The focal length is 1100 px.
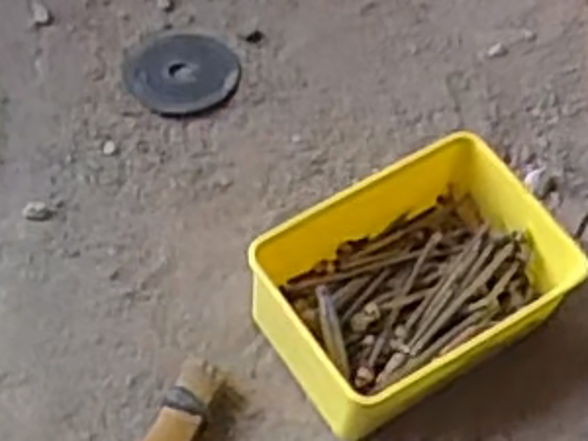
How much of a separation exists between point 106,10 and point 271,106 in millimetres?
144

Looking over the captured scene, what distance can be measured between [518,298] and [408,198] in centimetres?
8.5

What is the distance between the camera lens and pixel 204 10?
0.782m

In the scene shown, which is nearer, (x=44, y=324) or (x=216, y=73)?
(x=44, y=324)

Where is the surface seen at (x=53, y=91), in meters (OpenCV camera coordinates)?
(-0.164, -0.089, 0.747)

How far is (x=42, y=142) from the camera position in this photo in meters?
0.719

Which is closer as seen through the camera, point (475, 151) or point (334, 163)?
point (475, 151)

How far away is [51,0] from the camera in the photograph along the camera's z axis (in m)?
0.785

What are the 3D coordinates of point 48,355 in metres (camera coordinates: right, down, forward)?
(-0.142, 0.078, 0.630)

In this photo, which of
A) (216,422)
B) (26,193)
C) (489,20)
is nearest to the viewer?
(216,422)

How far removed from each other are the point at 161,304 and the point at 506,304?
199mm

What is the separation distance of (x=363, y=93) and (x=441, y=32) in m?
0.078

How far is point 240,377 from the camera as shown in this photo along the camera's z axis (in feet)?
2.068

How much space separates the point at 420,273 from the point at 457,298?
0.029 m

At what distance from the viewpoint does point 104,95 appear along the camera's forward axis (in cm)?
73.9

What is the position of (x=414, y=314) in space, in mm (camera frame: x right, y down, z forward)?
(66, 52, 615)

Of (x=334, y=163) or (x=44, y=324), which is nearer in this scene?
(x=44, y=324)

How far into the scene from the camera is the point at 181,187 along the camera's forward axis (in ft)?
2.291

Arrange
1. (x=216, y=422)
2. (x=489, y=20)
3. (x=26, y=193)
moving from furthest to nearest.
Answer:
(x=489, y=20) → (x=26, y=193) → (x=216, y=422)

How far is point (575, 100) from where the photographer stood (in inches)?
28.94

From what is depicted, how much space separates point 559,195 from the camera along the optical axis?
71.3 cm

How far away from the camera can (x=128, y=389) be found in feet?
2.036

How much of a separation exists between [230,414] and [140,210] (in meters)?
0.148
